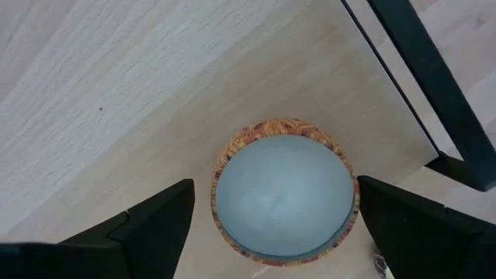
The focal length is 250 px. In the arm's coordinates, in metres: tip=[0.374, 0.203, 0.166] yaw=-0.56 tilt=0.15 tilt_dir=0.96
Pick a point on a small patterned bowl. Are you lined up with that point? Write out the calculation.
Small patterned bowl: at (284, 191)
Where the gripper would land: (273, 185)
Error right in the picture ≈ 0.004 m
Error up in the picture ≈ 0.003 m
Picture right, in the arm's axes = (cos(yaw), sin(yaw)) = (cos(-0.56), sin(-0.56)) = (0.847, -0.531)
Picture up, in the arm's axes = (-sin(yaw), cos(yaw)) = (0.531, 0.847)
Move = error right × picture right + error up × picture up = 0.004 × (0.847, -0.531) + 0.003 × (0.531, 0.847) = (0.005, 0.000) m
Goal = tip + move = (0.374, 0.203) + (0.005, 0.000) = (0.379, 0.203) m
Distance to move = √(0.005² + 0.000²) = 0.005 m
Lined up (within 0.02 m)? 0.005 < 0.02, so yes
